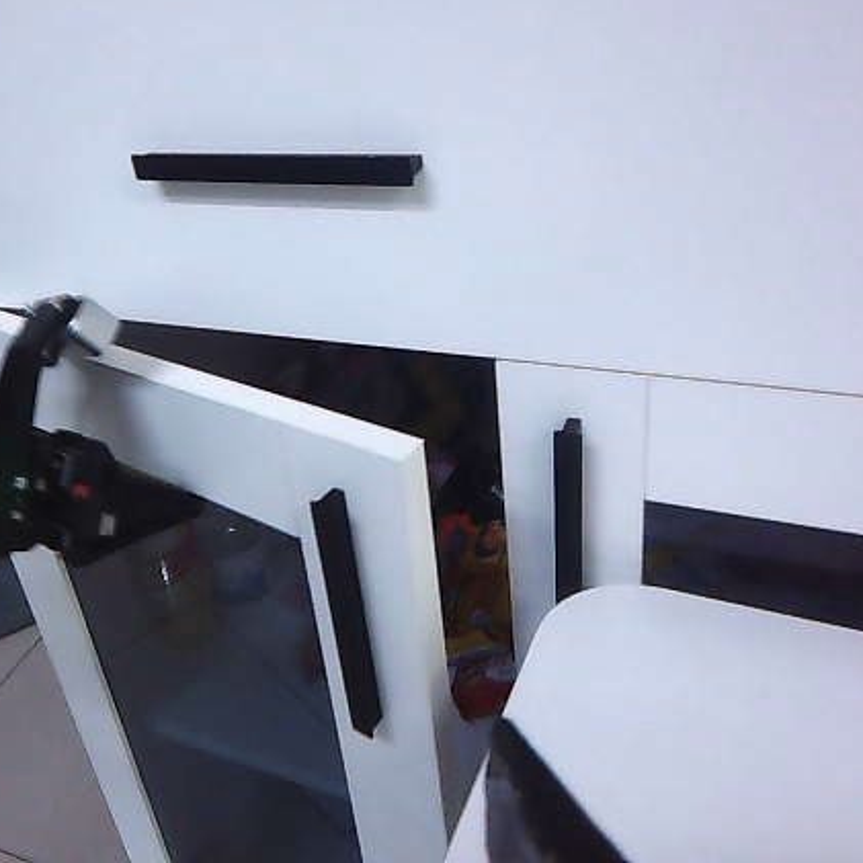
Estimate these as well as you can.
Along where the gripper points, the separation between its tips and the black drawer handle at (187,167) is 36.7 centimeters.
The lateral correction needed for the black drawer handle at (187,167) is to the left.
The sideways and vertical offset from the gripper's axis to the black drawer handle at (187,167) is 5.6 centimeters to the left and 7.0 centimeters down.
